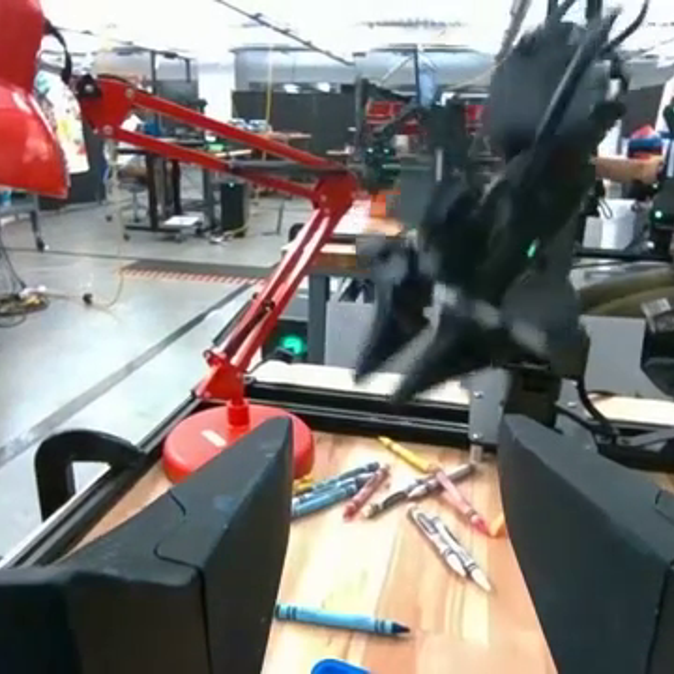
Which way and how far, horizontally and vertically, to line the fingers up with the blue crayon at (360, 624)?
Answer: left 0.0 cm; down 26.1 cm
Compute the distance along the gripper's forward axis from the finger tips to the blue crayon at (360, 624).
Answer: around 22.0 cm
